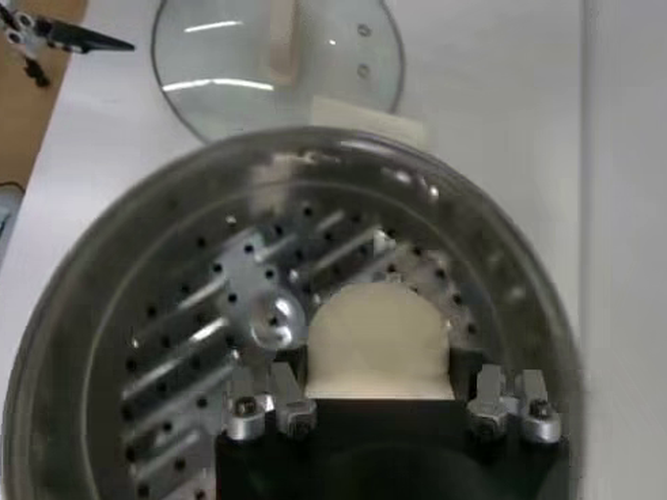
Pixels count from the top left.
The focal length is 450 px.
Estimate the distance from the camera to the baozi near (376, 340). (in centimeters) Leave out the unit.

21.2

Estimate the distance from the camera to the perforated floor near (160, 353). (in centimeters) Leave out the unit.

29.7

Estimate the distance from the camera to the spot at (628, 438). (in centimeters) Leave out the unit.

45.8

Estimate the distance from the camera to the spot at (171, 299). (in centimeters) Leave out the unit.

30.5

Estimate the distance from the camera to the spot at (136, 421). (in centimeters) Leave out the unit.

28.6

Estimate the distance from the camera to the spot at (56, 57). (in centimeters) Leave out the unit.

129.1

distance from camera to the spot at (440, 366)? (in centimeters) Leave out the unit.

20.9

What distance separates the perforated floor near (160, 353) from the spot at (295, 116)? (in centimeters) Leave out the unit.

30.8

